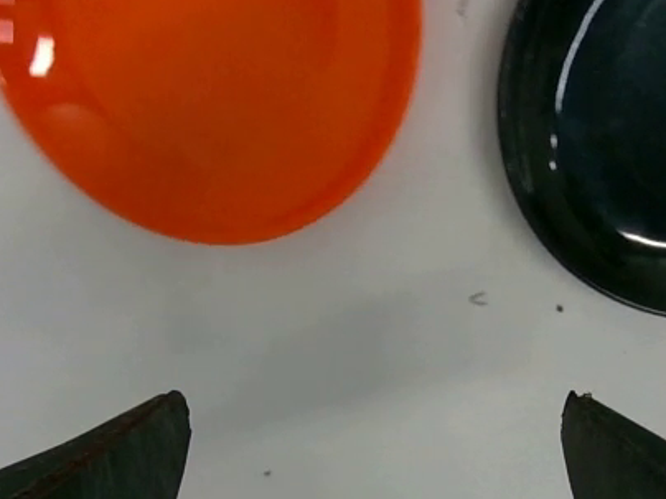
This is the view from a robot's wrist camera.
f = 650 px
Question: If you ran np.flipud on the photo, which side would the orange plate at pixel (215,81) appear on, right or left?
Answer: left

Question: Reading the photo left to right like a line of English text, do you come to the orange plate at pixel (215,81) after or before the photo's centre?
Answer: before

